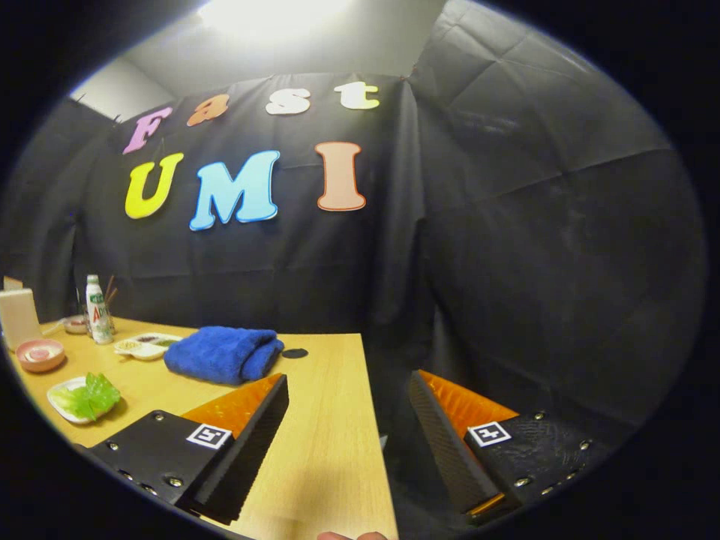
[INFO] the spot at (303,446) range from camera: 0.155 m
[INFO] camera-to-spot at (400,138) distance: 0.574 m
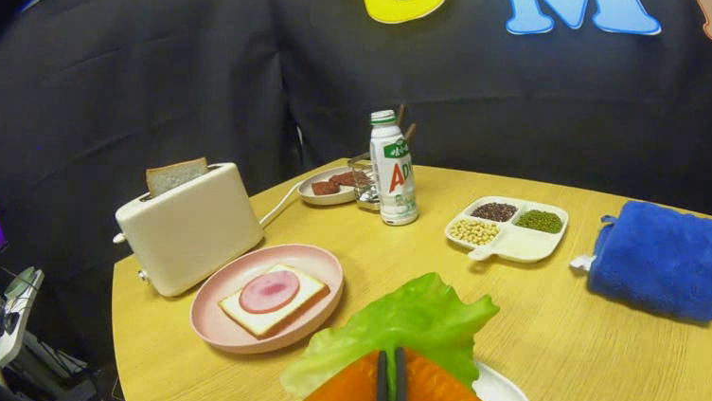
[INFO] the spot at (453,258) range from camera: 0.372 m
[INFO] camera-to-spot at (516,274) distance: 0.309 m
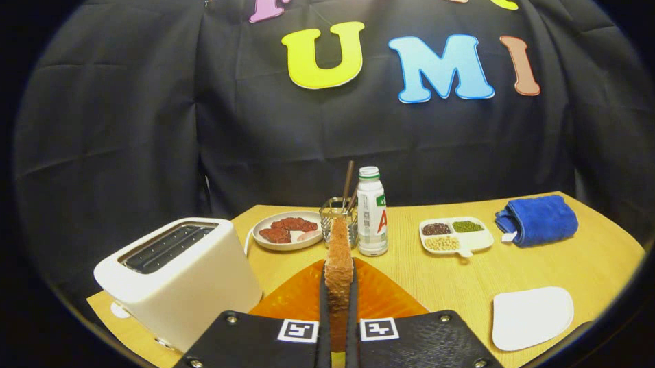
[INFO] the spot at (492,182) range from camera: 0.646 m
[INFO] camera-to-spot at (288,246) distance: 0.470 m
